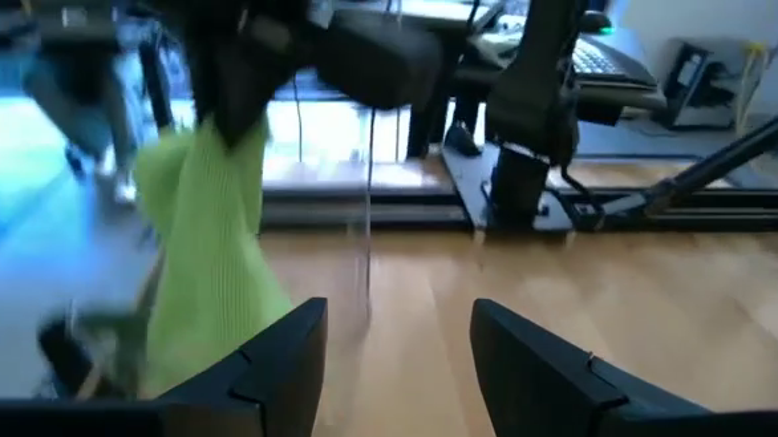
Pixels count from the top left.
The green towel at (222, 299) is on the left or the right of the end effector? Answer: left
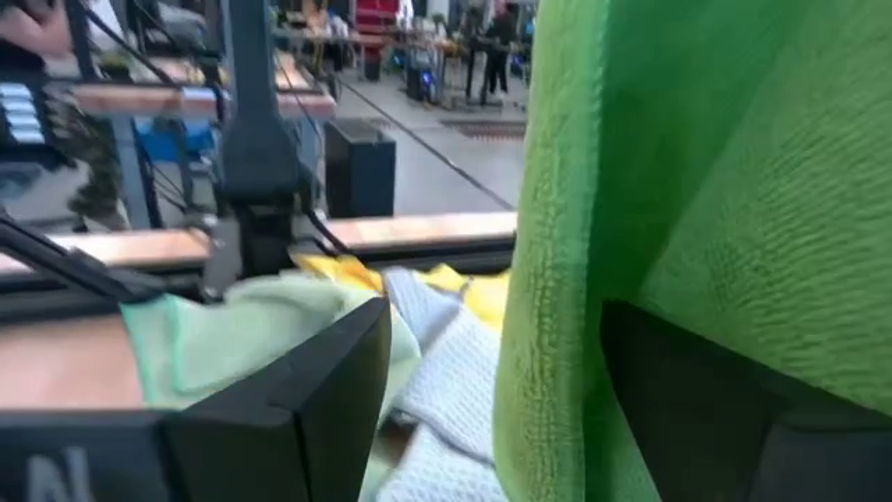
The terry cloth at (443, 473) is on the left or the right of the end effector? Answer: left
